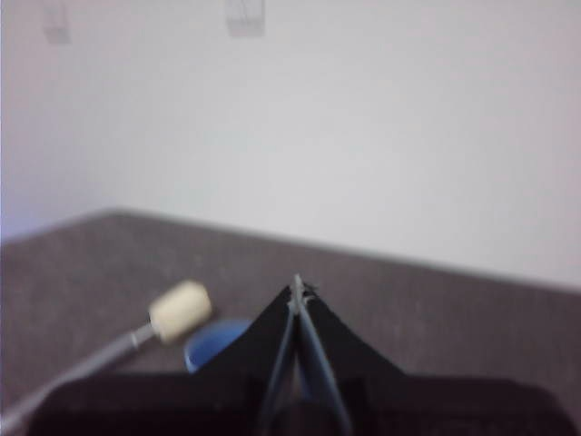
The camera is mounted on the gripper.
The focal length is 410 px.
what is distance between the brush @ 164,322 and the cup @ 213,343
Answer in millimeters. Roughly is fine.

Around 190 millimetres, point to point.

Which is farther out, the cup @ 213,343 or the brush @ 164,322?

I'd go with the brush.

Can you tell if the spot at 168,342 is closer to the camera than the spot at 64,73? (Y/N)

Y

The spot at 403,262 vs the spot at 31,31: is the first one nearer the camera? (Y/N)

Y

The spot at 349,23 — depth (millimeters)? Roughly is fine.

The spot at 349,23 sits about 730 millimetres away.

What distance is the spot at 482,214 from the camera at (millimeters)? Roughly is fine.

741 millimetres from the camera.

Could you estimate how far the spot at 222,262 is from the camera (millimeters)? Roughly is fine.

813 millimetres.

